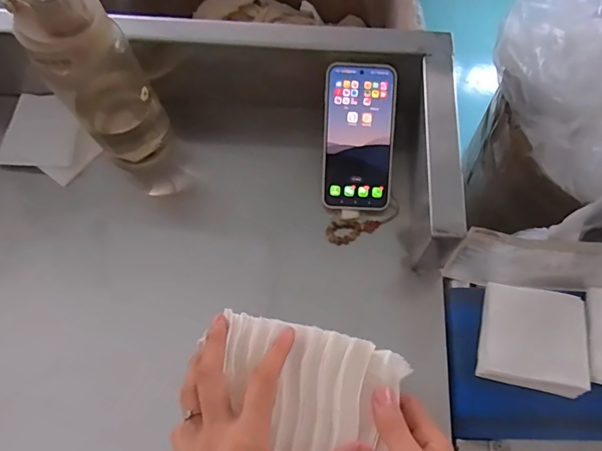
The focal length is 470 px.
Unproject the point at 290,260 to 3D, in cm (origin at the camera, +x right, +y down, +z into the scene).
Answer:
(-1.1, 3.8, 51.8)

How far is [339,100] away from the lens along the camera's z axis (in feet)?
1.64

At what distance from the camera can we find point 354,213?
0.52 metres

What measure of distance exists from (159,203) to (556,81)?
0.65 meters

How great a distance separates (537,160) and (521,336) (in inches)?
19.18

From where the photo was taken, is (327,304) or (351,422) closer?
(351,422)

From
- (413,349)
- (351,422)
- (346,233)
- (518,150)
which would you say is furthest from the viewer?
(518,150)

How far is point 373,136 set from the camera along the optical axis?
504 mm

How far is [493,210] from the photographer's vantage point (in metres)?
1.01

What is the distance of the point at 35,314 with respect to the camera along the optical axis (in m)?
0.51

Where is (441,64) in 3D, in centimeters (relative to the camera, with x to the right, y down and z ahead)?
(14.4, -16.5, 47.1)

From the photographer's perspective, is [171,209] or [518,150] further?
[518,150]

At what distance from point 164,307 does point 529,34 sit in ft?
2.40

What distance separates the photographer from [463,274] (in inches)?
19.31

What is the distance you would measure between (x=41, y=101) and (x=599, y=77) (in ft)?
2.70

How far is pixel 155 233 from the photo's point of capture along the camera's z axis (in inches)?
21.10

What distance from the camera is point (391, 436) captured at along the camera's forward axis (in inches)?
13.50

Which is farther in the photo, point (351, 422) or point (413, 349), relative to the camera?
point (413, 349)

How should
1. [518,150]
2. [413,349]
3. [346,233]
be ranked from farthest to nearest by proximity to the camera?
[518,150], [346,233], [413,349]

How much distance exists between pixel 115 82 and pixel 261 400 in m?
0.37

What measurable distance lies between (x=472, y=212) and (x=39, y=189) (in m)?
0.89

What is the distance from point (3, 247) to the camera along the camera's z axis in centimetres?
53.2

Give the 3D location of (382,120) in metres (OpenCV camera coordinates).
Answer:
(0.088, -0.112, 0.499)
